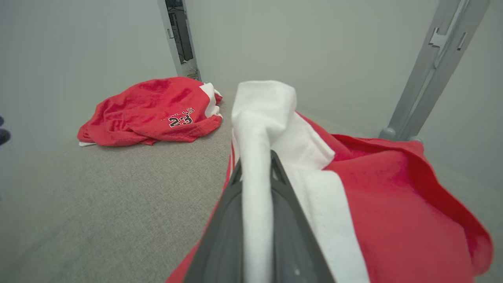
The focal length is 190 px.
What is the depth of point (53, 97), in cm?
59.0
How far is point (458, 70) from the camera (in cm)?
39.9
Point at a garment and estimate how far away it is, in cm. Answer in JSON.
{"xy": [165, 109], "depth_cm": 39.4}
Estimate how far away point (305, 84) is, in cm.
66.3
